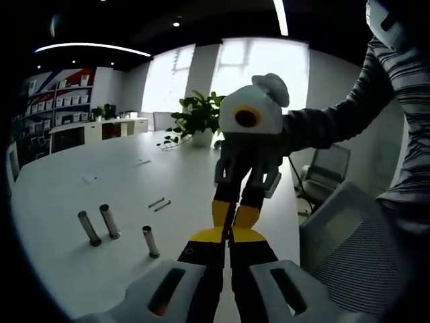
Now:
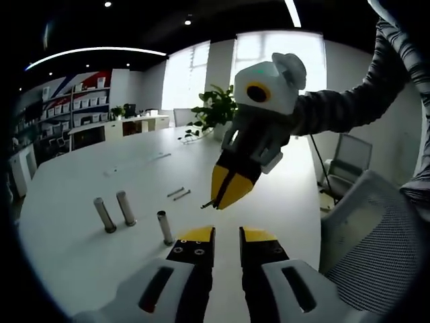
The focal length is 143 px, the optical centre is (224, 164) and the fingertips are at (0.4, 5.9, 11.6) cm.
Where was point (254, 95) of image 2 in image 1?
[243, 121]
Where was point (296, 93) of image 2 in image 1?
[281, 113]
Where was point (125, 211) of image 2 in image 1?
[109, 224]
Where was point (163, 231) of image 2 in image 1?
[148, 244]
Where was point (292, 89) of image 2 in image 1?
[278, 109]
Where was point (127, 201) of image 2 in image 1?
[111, 214]
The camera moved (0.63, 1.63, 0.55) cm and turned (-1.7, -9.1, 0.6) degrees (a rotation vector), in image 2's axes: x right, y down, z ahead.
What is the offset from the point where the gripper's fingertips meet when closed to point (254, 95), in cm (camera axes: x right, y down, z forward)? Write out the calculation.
Match in image 1: (243, 121)
Lens distortion: too large to triangulate
Depth by eye ≈ 13.6 cm
Right of the camera ≈ 3.2 cm
Down from the camera ≈ -7.2 cm
Offset = (right, down, depth) - fingertips = (3.2, -7.2, 13.6) - (0.4, 5.9, 11.6) = (2.8, -13.1, 2.0) cm
Between the fingers? no
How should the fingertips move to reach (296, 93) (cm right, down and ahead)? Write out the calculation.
Match in image 1: (281, 113)
Lens distortion: too large to triangulate
Depth by eye ≈ 13.8 cm
Right of the camera ≈ 8.6 cm
Down from the camera ≈ -8.3 cm
Offset = (right, down, depth) - fingertips = (8.6, -8.3, 13.8) - (0.4, 5.9, 11.6) = (8.2, -14.2, 2.2) cm
Between the fingers? no
